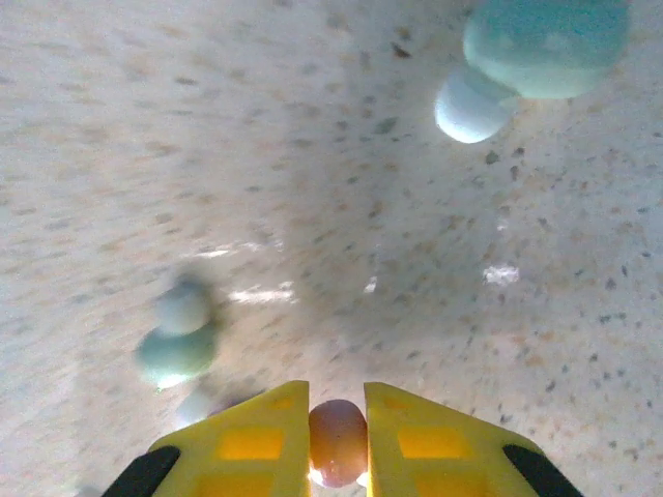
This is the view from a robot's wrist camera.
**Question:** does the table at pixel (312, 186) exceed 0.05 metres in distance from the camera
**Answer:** yep

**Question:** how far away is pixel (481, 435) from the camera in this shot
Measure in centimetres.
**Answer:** 6.6

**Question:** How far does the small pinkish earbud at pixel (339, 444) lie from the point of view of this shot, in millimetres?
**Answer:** 84

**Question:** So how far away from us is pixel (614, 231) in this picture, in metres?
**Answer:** 0.080

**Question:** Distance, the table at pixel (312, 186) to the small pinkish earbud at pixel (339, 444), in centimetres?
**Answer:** 5.4

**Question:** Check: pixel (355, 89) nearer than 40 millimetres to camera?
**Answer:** nope

